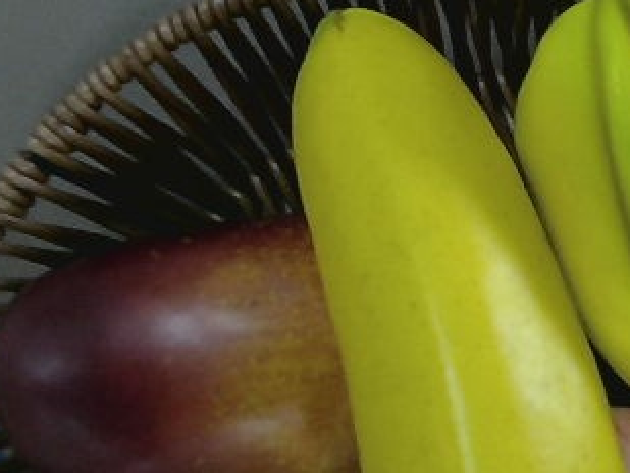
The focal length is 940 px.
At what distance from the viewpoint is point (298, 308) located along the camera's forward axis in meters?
0.20

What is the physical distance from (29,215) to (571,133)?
0.12m

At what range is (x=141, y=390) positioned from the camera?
19.5cm

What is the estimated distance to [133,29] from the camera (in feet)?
0.84

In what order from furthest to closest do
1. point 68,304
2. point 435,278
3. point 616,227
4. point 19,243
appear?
point 19,243, point 68,304, point 616,227, point 435,278

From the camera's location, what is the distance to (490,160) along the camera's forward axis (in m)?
0.17

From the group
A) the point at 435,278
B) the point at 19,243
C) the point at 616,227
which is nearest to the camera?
the point at 435,278

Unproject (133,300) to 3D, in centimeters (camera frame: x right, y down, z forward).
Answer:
(-3.6, 1.3, 19.9)

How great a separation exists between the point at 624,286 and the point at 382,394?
0.179 feet

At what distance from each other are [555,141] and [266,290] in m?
0.07

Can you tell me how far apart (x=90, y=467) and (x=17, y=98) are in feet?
0.35

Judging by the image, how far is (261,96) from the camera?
229 mm

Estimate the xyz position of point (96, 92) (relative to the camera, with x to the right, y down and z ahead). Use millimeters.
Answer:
(-49, -32, 217)

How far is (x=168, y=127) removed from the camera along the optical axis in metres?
0.23

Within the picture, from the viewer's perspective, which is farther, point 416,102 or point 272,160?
point 272,160

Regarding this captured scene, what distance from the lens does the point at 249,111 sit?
0.761 feet

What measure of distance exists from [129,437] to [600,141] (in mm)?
110

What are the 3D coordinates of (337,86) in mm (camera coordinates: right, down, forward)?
(4, -28, 176)

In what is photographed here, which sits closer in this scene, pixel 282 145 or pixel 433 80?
pixel 433 80

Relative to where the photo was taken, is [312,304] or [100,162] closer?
[312,304]

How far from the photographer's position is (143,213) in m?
0.24

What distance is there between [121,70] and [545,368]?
119 mm

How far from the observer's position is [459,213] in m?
0.16
